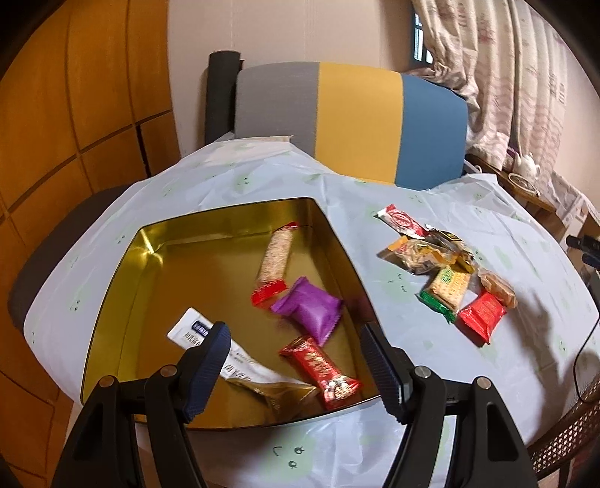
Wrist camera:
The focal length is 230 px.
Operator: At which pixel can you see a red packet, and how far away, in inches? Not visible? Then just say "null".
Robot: (323, 370), 7.1 in
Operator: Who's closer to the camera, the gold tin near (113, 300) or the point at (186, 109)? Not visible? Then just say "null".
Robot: The gold tin near (113, 300).
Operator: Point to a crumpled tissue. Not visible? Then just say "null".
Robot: null
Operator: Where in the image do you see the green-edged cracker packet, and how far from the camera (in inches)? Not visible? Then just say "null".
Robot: (446, 287), 9.8 in
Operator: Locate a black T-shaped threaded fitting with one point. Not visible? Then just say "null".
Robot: null
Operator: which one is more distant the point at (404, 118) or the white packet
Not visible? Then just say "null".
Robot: The point at (404, 118).
